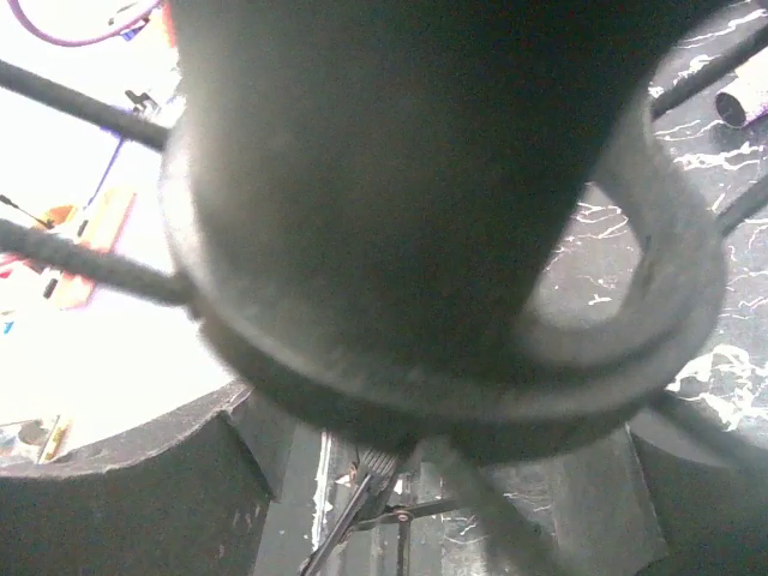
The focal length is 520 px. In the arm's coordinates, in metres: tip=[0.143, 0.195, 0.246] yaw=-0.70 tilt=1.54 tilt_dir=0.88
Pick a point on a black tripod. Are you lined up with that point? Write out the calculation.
Black tripod: pixel (370, 510)
Where the gripper would land if lowered straight down: (542, 540)
Offset right in the picture ≈ -0.121 m
Offset up in the picture ≈ 0.032 m
Picture right, in the arm's axes = (cos(yaw), sin(yaw)) = (cos(-0.70), sin(-0.70)) = (0.765, -0.644)
Picture up, in the arm's axes = (-sin(yaw), cos(yaw)) = (0.644, 0.765)
Move = offset right * picture right + offset up * picture up = -0.121 * (0.765, -0.644) + 0.032 * (0.644, 0.765) = (-0.072, 0.102) m
Goal = tip + move = (0.143, 0.195) + (-0.072, 0.102) = (0.071, 0.297) m
Length of the move = sqrt((-0.072)^2 + 0.102^2) = 0.125 m
Lined up (within 0.02 m)? 0.125 >= 0.02, so no
